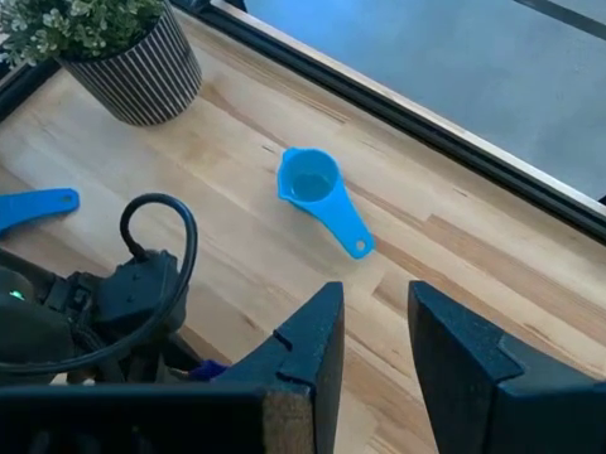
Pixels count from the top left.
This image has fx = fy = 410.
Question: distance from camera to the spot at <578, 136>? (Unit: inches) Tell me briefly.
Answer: The spot at <578, 136> lies at roughly 54.0 in from the camera.

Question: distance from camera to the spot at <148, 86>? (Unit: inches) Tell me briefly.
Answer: The spot at <148, 86> lies at roughly 18.5 in from the camera.

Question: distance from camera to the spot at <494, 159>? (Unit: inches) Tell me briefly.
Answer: The spot at <494, 159> lies at roughly 17.4 in from the camera.

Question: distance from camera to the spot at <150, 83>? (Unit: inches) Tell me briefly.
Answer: The spot at <150, 83> lies at roughly 18.4 in from the camera.

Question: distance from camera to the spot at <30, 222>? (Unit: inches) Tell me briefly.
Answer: The spot at <30, 222> lies at roughly 19.8 in from the camera.

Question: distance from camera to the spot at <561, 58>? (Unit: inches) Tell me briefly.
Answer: The spot at <561, 58> lies at roughly 59.1 in from the camera.

